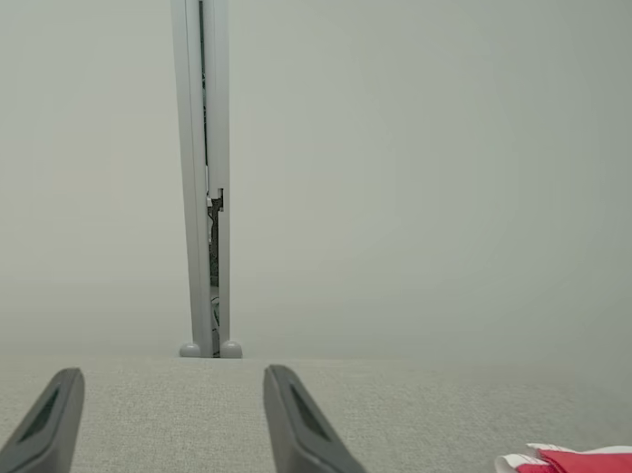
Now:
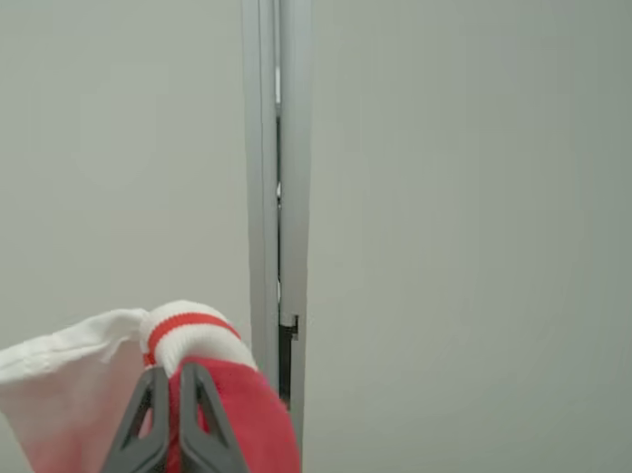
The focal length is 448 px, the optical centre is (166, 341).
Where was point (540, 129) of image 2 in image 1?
[412, 37]
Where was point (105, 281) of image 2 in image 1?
[55, 173]
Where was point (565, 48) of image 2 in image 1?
out of view
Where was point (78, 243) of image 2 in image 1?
[28, 137]
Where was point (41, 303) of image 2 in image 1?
out of view
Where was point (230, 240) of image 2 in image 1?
[163, 134]
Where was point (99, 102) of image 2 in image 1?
[41, 0]
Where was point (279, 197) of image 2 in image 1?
[204, 95]
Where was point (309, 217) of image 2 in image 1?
[229, 113]
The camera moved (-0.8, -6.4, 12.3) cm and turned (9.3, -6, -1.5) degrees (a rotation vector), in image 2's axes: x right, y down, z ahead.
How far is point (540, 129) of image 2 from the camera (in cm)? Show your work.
Match in image 1: (412, 37)
Lens distortion: too large to triangulate
Depth ≈ 44.4 cm
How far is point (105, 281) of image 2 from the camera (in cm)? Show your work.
Match in image 1: (55, 173)
Lens distortion: small
Corrected for the turn = (55, 173) rotated by (-9.3, 6, 1.5) degrees = (111, 252)
Shift in y = 252 - 281 = -29 px
Pixels from centre = 252 - 341 = -89 px
Depth = (focal length * move down - pixels from centre * move ahead) / shift = (448 * (-6.4) - (-89) * 12.3) / (-29) = (-2867.2 - (-1094.7)) / (-29) = -1772.5 / (-29) = 61.1 cm
